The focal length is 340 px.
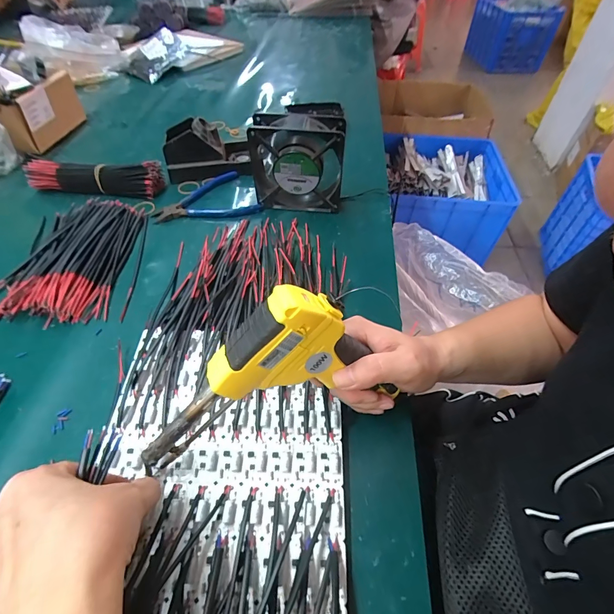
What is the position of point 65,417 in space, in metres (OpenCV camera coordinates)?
(-0.219, 0.100, 0.313)

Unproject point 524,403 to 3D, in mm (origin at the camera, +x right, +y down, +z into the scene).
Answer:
(257, 114, 407)

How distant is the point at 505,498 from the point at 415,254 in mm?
574

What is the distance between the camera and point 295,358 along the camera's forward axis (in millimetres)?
219

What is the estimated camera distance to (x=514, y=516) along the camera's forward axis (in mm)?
264

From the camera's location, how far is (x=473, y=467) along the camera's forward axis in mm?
312

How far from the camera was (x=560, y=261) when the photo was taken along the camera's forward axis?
1.487m

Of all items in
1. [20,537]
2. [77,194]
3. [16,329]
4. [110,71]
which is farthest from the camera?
[110,71]

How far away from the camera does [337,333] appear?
0.219 meters

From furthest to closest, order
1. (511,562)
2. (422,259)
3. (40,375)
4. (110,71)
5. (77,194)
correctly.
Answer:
(110,71)
(422,259)
(77,194)
(40,375)
(511,562)

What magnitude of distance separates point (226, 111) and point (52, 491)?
31.66 inches

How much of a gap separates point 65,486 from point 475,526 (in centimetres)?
29.0

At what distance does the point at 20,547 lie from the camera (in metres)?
0.154

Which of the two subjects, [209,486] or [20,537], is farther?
[209,486]

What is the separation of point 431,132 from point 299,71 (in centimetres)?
94.1

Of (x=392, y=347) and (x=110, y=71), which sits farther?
(x=110, y=71)

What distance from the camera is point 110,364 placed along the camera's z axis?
34.6 centimetres

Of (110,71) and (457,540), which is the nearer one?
(457,540)

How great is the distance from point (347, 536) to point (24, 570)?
0.610ft

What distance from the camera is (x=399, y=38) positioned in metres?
1.900

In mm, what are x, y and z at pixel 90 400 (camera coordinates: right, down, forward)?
(-204, 89, 325)

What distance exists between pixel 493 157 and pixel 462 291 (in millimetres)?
1149

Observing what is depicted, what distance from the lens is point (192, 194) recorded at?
0.522 m
